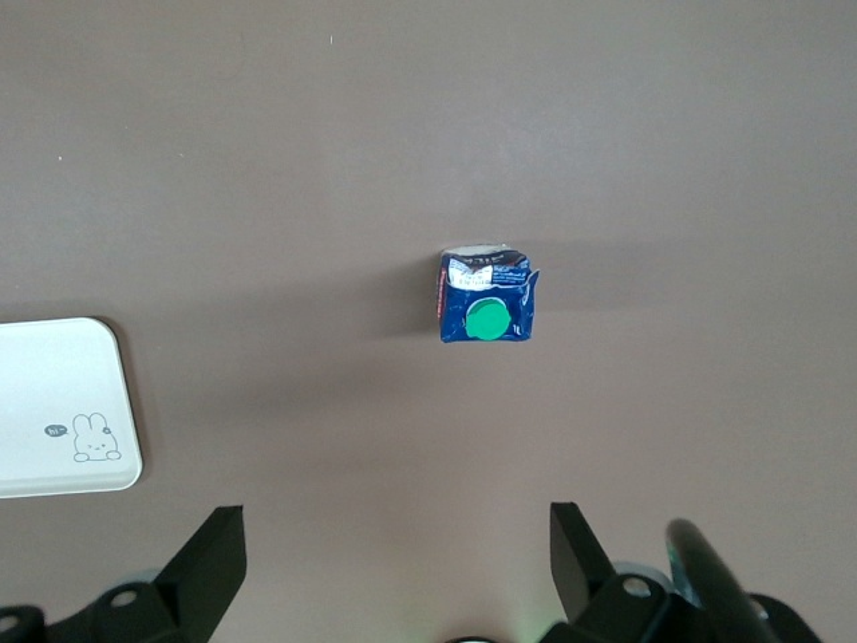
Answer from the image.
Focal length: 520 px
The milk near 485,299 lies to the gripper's right.
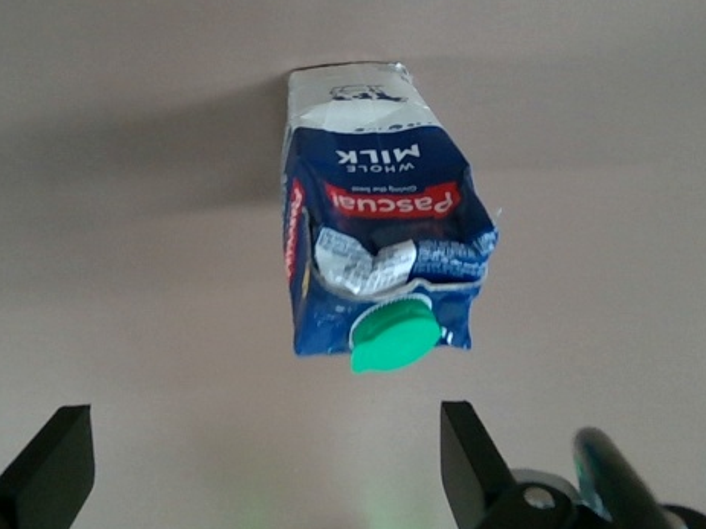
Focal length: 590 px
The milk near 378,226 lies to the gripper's right.
